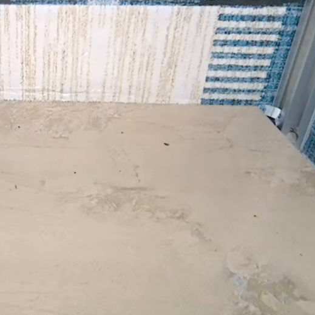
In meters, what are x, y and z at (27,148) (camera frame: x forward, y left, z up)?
(0.404, 0.131, 0.008)

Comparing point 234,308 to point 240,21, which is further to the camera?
point 240,21

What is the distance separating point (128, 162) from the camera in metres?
0.418

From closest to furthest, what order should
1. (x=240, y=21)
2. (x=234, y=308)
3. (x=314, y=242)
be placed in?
1. (x=234, y=308)
2. (x=314, y=242)
3. (x=240, y=21)

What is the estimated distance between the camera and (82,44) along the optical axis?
464mm

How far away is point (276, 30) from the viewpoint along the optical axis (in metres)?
0.508

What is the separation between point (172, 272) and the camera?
31.3 centimetres

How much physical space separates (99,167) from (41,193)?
7.2cm

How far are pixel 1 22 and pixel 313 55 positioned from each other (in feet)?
1.080

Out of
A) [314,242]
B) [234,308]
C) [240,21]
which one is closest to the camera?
[234,308]

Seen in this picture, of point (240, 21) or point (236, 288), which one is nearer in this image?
point (236, 288)

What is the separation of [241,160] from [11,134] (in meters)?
0.236

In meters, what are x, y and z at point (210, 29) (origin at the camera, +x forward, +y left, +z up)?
(0.488, -0.051, 0.131)

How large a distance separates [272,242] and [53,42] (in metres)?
0.284

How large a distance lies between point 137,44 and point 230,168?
158mm

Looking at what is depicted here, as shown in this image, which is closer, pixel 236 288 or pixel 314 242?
pixel 236 288

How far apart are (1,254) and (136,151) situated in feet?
0.648

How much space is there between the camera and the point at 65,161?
1.306 ft

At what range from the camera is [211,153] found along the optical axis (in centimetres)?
46.7

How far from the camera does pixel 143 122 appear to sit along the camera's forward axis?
49.7 cm

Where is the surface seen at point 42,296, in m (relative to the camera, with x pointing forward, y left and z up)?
(0.263, 0.074, -0.085)

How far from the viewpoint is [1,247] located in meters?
0.286

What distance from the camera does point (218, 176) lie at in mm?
431
